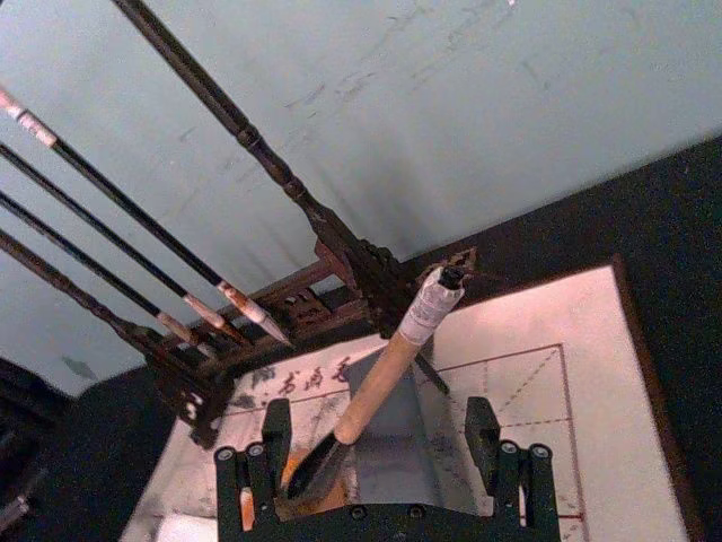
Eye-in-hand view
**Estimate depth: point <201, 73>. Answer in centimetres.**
23.6 cm

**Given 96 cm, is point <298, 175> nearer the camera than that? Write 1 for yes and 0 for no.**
1

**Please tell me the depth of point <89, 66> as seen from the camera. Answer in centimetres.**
37.2 cm

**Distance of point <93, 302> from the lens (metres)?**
0.399 m

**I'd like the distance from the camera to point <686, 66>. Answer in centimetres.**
28.6 cm

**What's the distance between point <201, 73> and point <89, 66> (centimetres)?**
20.9 cm

